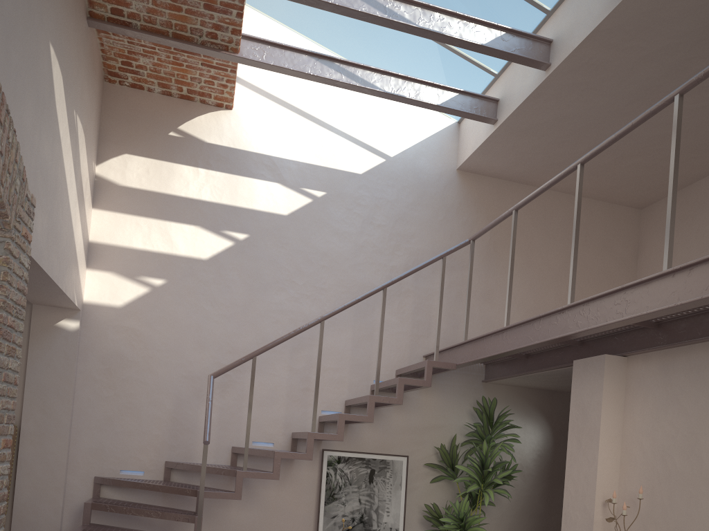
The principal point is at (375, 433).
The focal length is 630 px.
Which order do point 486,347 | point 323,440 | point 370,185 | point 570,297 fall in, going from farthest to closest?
point 370,185
point 323,440
point 486,347
point 570,297

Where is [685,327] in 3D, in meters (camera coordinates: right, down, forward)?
(1.98, -0.67, 4.00)

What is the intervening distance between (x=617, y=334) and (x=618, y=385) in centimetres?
41

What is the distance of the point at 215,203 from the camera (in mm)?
6000

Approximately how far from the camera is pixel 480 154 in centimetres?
632

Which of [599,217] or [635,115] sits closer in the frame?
[635,115]

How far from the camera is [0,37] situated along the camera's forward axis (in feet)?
10.0

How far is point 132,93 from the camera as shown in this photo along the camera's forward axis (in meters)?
5.80

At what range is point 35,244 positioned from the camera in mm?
3978

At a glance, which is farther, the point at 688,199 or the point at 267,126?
the point at 688,199

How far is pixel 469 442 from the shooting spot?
6301 millimetres

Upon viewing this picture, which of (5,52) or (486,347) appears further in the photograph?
(486,347)

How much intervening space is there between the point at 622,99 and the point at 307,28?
10.1 ft

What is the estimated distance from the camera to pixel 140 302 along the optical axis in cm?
581

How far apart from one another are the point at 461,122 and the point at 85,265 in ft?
13.4

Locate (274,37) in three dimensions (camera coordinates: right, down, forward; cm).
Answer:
(-99, -389, 616)

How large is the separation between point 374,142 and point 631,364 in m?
3.66

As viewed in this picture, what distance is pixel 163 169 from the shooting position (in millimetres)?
5871

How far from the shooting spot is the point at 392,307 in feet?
21.3

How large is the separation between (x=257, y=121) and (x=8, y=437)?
4011 mm

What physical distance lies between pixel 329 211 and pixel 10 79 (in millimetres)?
3406

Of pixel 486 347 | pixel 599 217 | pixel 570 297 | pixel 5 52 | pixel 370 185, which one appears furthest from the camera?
pixel 599 217

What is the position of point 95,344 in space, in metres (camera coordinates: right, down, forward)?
(-2.54, -0.80, 5.70)
